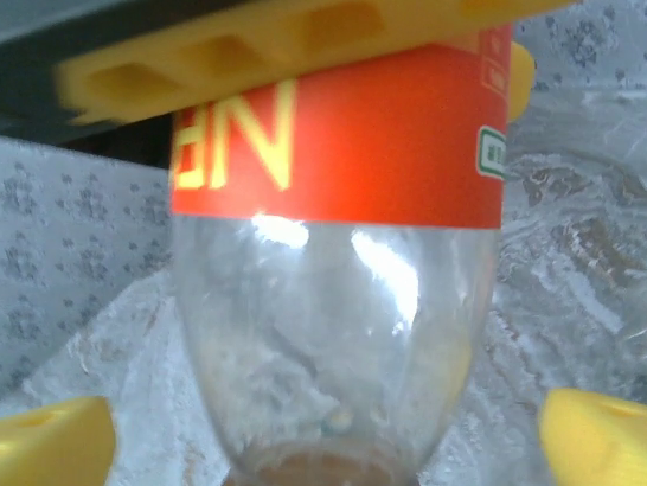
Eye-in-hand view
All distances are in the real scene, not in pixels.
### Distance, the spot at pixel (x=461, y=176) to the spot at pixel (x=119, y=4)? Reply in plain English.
Looks like 1.7 inches.

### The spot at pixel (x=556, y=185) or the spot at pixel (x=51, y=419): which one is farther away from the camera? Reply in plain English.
Looks like the spot at pixel (x=556, y=185).

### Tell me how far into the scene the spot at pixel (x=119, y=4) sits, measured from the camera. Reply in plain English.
Approximately 1.5 inches.

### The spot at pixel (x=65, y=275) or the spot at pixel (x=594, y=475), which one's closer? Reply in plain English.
the spot at pixel (x=594, y=475)

